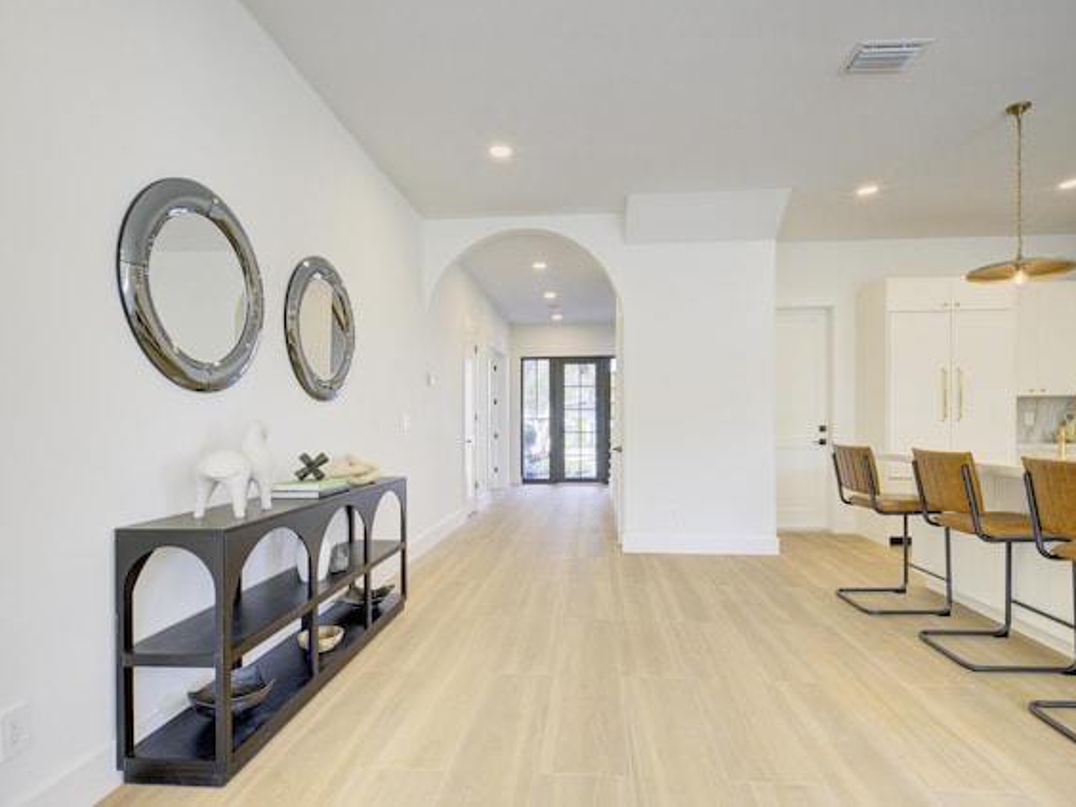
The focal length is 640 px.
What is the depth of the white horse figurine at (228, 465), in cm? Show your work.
Opposite edges: (244, 435), (244, 517)
Actual size ≈ 26.8 cm
Size in pixels = 517 - 435 = 82 px
Distance from the camera = focal length × actual size / size in pixels = 640 × 26.8 / 82 = 209.2 cm
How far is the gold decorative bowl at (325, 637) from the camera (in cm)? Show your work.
Opposite edges: (297, 644), (344, 633)
Actual size ≈ 21.0 cm
Size in pixels = √((344 - 297)² + (644 - 633)²) = 48 px
Distance from the camera = focal length × actual size / size in pixels = 640 × 21.0 / 48 = 280.0 cm
